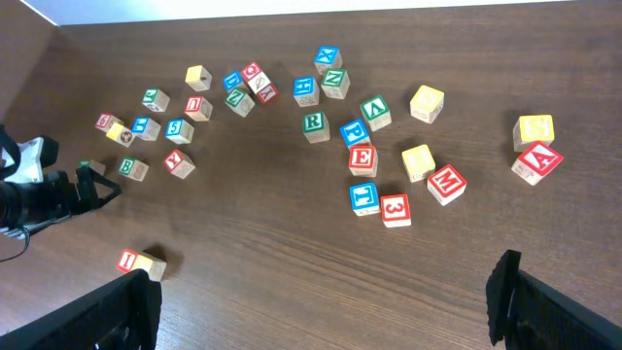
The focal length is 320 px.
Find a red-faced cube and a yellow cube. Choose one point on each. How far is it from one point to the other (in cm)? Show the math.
Red-faced cube: at (394, 203), depth: about 35.9 cm
Yellow cube: at (420, 165), depth: about 36.7 cm
Difference across the image: about 5.4 cm
Depth difference = 36.7 - 35.9 = 0.8 cm
Straight-line distance = sqrt(difference across the image^2 + depth difference^2) = sqrt(5.4^2 + 0.8^2) = 5.5 cm
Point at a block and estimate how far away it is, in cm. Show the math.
Pixel: (538, 159)
Edge pixels: (521, 177), (550, 148)
Size in the image = sqrt((550 - 521)^2 + (177 - 148)^2) = 41 px
Real size: about 4.1 cm
Depth = focal length * real size / size in the image = 320 * 4.1 / 41 = 32.0 cm
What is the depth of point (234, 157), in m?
0.497
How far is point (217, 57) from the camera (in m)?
0.598
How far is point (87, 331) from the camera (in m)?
0.065
